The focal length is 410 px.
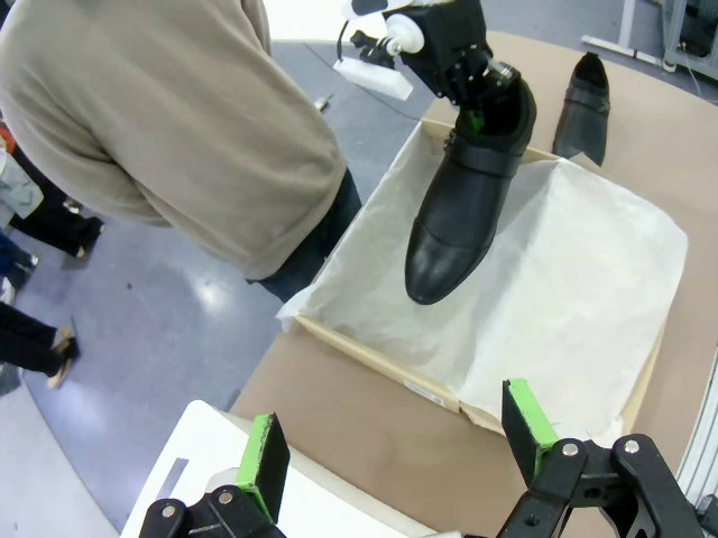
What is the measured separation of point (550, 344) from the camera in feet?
1.376

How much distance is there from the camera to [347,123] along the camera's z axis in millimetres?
2001

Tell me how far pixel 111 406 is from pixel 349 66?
84.51 inches

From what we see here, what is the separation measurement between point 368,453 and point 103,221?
2722 millimetres

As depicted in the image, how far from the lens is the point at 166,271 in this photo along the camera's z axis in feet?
6.705

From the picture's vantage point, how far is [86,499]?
1.579m

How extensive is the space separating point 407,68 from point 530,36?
749mm

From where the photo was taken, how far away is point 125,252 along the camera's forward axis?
87.73 inches

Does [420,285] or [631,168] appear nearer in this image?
[420,285]

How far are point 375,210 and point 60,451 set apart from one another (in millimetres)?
2414

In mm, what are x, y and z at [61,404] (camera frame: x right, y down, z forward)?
(-1795, 774, 1902)

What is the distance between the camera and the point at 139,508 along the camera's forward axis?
1.312ft

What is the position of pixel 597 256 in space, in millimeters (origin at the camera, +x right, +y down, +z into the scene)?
(289, -24, 438)

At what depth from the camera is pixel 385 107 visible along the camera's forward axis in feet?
6.505

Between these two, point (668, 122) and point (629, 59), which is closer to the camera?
point (668, 122)

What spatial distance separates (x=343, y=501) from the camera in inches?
13.82

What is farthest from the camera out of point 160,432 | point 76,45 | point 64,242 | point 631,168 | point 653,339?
point 64,242

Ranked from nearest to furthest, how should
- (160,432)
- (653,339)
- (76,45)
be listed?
1. (76,45)
2. (653,339)
3. (160,432)

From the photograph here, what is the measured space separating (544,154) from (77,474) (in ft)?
8.200

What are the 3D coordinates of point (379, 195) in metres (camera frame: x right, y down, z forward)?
(0.026, -0.104, 0.522)

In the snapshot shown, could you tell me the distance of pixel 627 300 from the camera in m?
0.437

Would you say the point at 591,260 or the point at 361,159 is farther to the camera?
the point at 361,159

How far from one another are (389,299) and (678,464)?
0.476 m
